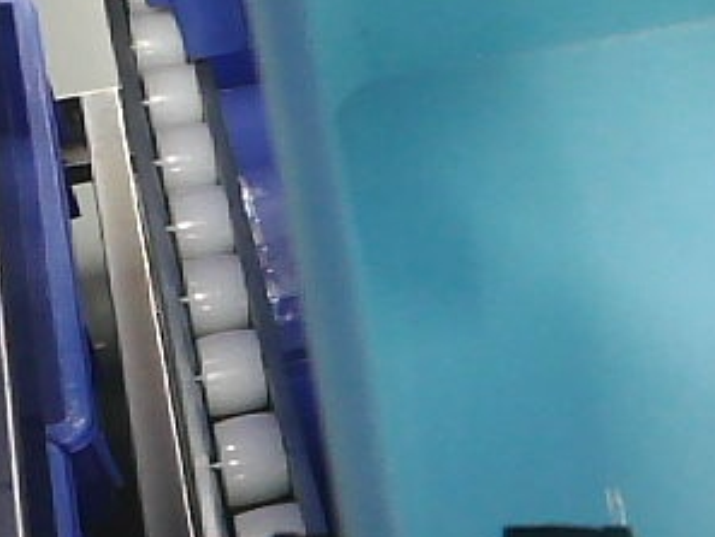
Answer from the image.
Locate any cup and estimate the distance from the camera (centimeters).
I can't spot any cup.
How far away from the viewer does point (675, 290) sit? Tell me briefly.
Around 21.2 cm.
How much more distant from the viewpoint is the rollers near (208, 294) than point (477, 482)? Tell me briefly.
I'd say 25.1 cm.
